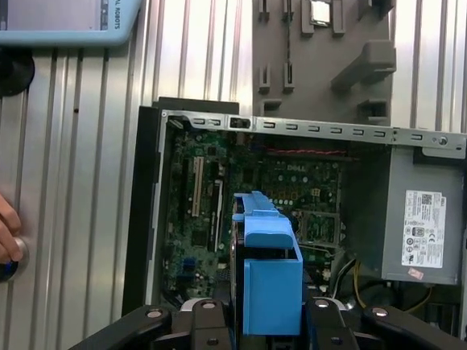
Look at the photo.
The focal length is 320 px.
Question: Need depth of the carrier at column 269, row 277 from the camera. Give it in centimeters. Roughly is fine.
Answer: 11

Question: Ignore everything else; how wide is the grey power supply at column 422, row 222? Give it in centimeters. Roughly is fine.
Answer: 15

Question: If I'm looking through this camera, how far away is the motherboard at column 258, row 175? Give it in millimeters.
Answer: 468

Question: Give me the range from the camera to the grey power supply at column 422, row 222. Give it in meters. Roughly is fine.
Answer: 0.33

